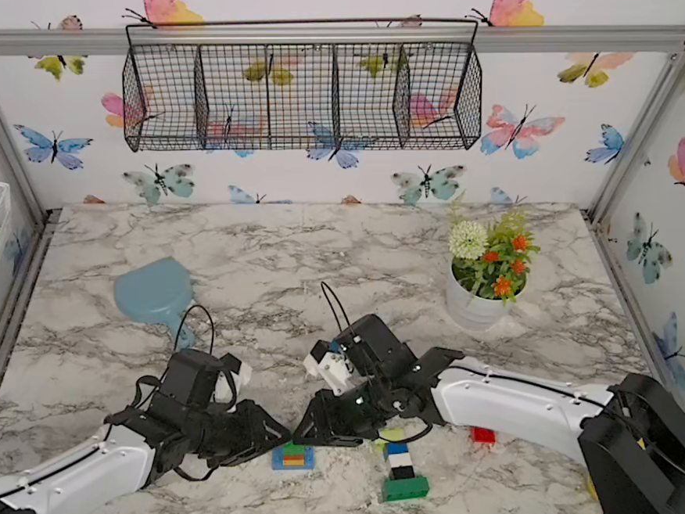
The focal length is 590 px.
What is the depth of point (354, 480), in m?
0.885
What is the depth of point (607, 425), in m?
0.482
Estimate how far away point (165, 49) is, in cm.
94.4
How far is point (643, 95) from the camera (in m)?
1.047
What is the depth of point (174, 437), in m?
0.654
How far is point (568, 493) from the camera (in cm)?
87.3
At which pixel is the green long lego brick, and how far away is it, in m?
(396, 488), 0.858 m
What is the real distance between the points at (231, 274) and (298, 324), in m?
0.173
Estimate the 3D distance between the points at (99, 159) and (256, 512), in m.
0.736
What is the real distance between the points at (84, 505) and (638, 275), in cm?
107.4
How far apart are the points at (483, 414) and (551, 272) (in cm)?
63.8
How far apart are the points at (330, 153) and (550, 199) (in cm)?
49.0
